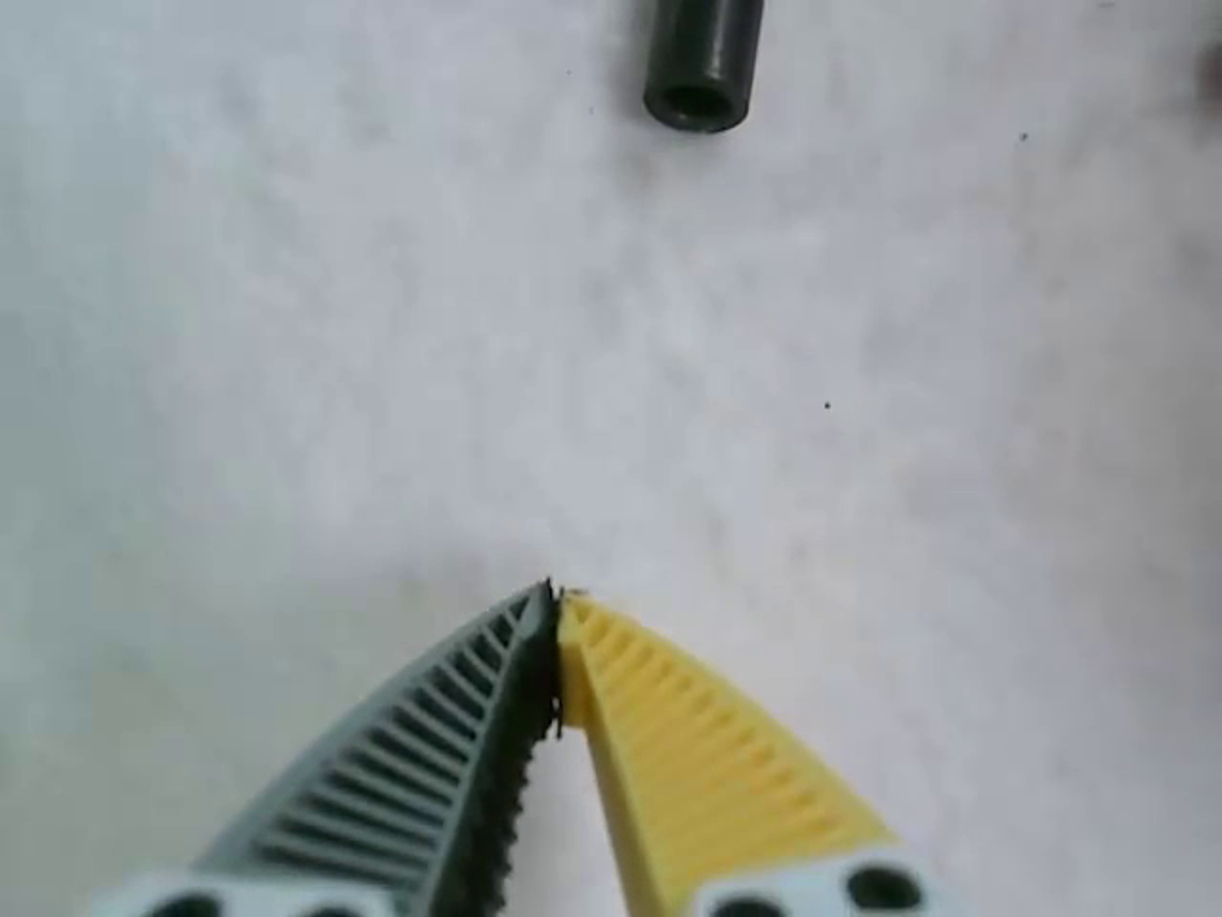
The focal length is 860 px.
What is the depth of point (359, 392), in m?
0.157
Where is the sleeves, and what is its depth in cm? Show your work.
Location: (703, 67)
Endpoints: (647, 55), (755, 70)
Apparent size = √((755 − 647)² + (70 − 55)²) = 109 px
Physical size ≈ 1.9 cm
Depth = focal length × physical size ÷ apparent size = 860 × 1.9 ÷ 109 = 15.0 cm
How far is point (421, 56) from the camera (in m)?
0.167
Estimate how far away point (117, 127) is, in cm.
16.9
